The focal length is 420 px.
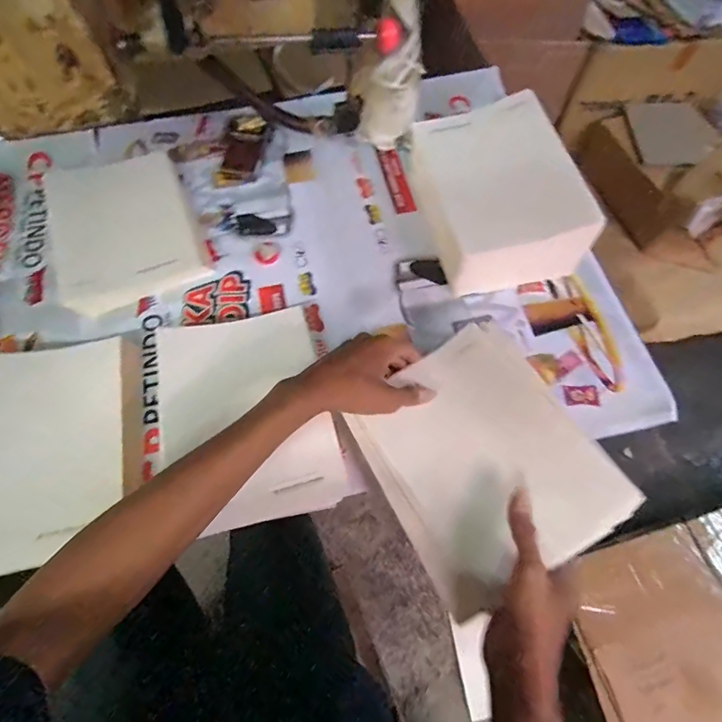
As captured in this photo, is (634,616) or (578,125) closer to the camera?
(634,616)

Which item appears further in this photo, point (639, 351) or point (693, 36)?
point (693, 36)

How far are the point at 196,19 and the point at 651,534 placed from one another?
4.195 ft

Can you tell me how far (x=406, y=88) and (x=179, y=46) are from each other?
25.8 centimetres

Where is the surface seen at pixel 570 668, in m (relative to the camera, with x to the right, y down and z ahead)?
(0.458, 0.672, 0.918)

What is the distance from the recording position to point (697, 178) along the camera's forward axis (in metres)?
1.238

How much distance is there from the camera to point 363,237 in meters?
0.568

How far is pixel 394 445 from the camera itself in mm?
431

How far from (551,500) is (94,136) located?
74.4 centimetres

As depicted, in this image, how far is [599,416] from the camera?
46.3cm

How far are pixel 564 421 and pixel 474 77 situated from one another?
0.590m

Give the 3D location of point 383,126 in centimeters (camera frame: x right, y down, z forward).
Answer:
(3.0, -30.9, 55.4)

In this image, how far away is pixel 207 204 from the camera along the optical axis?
23.26 inches

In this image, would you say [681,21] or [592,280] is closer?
[592,280]

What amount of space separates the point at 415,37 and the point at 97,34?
316 millimetres

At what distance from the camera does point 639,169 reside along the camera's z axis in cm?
139.6

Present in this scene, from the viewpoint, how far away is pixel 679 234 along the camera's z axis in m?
1.291

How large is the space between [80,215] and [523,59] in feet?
4.258

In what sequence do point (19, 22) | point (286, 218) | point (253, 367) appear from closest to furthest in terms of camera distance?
1. point (19, 22)
2. point (253, 367)
3. point (286, 218)

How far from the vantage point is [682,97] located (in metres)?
1.438

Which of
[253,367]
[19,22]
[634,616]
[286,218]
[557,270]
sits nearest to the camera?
[19,22]

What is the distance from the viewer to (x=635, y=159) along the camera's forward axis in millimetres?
1399

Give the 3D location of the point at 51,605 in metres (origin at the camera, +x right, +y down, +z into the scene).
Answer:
(-0.191, 0.150, 0.259)
